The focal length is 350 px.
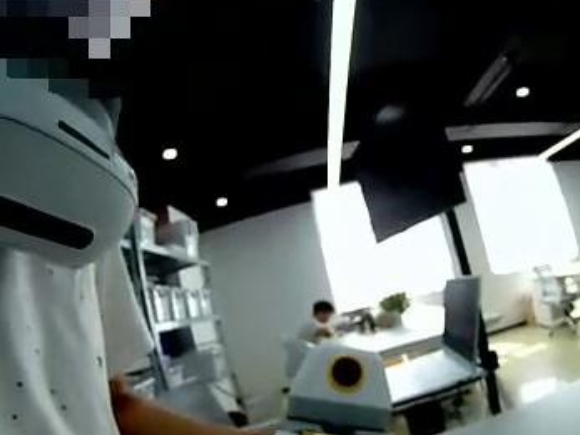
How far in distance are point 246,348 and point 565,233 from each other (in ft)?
15.535

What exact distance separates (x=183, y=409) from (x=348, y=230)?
127.42 inches

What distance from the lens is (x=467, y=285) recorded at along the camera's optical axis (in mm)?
847

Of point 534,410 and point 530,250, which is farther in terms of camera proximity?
point 530,250

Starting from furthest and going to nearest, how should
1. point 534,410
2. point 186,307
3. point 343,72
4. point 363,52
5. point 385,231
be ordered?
point 363,52 → point 186,307 → point 343,72 → point 385,231 → point 534,410

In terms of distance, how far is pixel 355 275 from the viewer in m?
4.208

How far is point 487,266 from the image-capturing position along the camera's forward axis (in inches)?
163.12

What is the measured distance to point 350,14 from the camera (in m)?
1.672

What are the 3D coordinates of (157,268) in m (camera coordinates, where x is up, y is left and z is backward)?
(-0.370, 1.116, -2.825)

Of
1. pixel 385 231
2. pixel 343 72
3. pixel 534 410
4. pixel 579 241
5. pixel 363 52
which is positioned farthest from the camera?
pixel 579 241

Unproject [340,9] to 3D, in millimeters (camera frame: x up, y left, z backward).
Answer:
(1111, -191, -1633)

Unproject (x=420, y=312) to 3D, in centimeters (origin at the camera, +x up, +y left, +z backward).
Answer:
(-96.6, -135.1, -341.7)

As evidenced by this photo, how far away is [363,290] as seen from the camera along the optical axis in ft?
13.614

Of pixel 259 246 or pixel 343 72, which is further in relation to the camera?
pixel 259 246

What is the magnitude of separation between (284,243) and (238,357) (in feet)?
4.917

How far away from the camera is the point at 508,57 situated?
9.041 feet

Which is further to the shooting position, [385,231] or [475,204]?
[475,204]

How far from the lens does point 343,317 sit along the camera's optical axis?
12.423ft

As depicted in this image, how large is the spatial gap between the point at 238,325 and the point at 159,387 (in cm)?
246.4

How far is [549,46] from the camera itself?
8.348 ft

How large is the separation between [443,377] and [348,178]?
386.6 cm

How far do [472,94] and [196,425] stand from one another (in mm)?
3954

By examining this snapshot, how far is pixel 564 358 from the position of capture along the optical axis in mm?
2403
